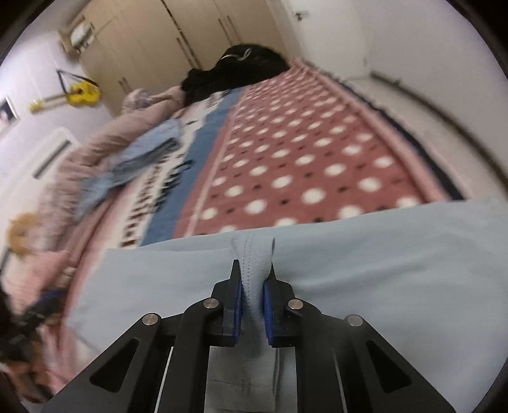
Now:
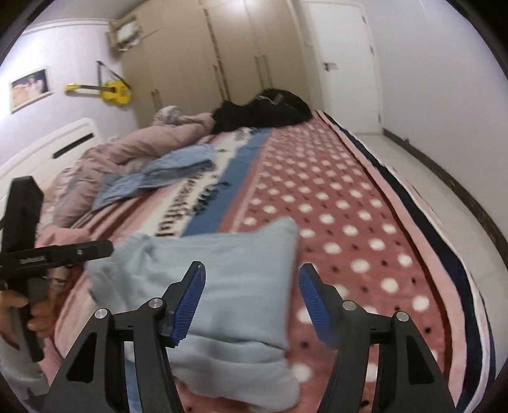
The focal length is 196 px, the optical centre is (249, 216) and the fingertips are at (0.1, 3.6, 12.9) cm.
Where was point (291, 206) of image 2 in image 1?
[263, 181]
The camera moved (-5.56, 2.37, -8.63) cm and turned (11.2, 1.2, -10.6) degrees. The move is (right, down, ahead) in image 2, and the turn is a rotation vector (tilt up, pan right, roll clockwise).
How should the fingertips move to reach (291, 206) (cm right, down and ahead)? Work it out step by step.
Same point in image 1: (263, 181)
Lens distortion: small
Corrected for the turn = (263, 181) rotated by (-11.2, -1.2, 10.6) degrees = (261, 222)
Parallax in x = 261 − 291 = -30 px
Pixels from centre = 261 − 249 = 12 px
Depth = (focal length × move right − pixels from centre × move ahead) ÷ parallax = (196 × (-5.56) − 12 × (-8.63)) ÷ (-30) = (-1089.76 − (-103.56)) ÷ (-30) = -986.2 ÷ (-30) = 32.9 cm
Right of the camera ≈ 7.3 cm
Down from the camera ≈ -1.6 cm
Offset = (right, down, depth) − fingertips = (7.3, -1.6, 32.9) − (0.1, 3.6, 12.9) = (7.2, -5.2, 20.0) cm
Between the fingers? no
